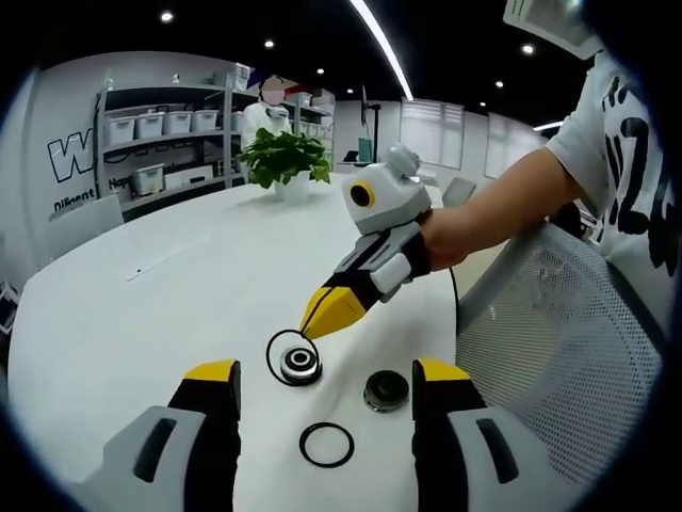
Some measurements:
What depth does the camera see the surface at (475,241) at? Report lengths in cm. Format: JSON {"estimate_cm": 21.9}
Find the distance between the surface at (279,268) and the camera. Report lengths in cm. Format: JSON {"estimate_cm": 40.7}
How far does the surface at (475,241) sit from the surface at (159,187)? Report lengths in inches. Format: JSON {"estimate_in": 99.0}
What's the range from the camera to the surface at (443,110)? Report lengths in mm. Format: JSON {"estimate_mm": 4102}
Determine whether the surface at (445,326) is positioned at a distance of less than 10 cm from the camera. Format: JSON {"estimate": false}
